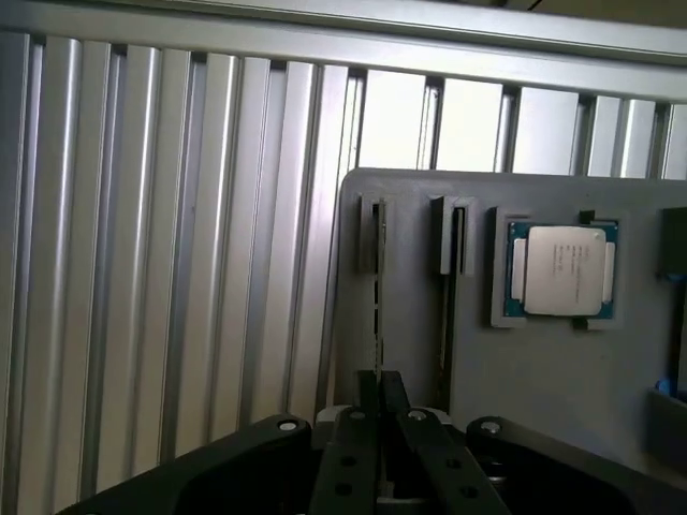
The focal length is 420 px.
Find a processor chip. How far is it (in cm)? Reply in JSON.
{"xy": [566, 256], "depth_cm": 19.6}
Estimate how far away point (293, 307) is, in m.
0.218
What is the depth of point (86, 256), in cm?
21.3
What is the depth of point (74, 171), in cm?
21.2
